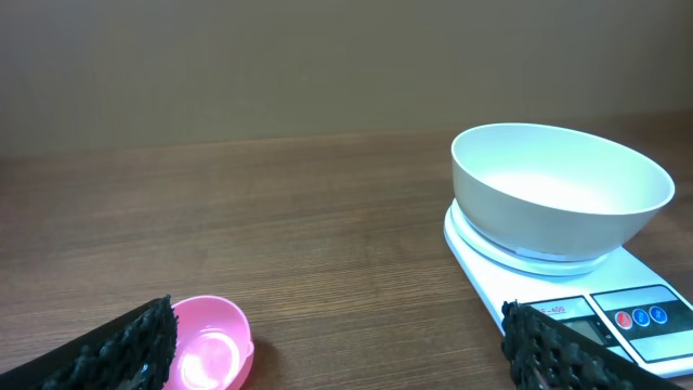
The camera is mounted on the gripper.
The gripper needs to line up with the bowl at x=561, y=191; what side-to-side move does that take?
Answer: right by 0.219 m
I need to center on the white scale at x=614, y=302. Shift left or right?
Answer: right
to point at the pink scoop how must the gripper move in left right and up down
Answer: left by 0.093 m, then down by 0.139 m
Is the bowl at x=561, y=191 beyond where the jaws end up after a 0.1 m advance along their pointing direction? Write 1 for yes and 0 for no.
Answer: 1
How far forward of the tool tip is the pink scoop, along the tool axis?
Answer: 0.097 m
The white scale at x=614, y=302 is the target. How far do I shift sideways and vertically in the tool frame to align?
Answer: right by 0.209 m, then down by 0.122 m
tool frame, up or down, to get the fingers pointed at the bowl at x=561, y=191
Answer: down
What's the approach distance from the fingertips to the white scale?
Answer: 0.137 m
